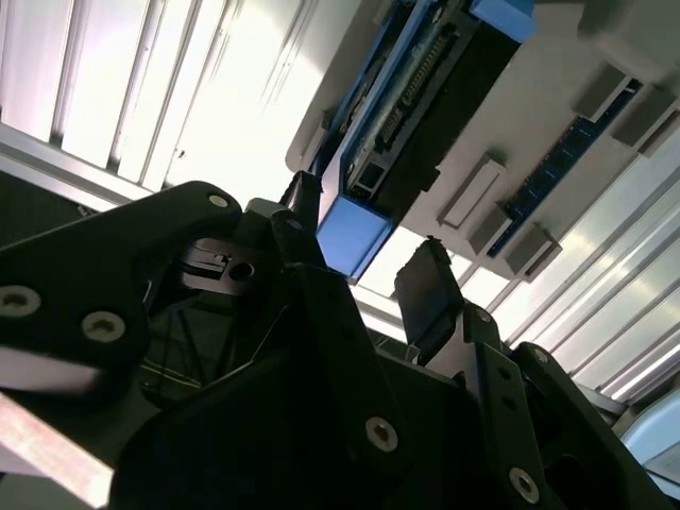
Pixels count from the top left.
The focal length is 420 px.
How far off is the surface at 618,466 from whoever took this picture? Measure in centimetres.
9 cm.
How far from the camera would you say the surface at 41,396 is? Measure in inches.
It's about 2 in away.
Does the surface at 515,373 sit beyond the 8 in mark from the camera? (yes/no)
No
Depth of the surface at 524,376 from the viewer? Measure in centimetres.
The depth is 11 cm.
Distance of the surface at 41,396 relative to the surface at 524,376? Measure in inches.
approx 4 in
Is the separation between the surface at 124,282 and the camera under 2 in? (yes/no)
No
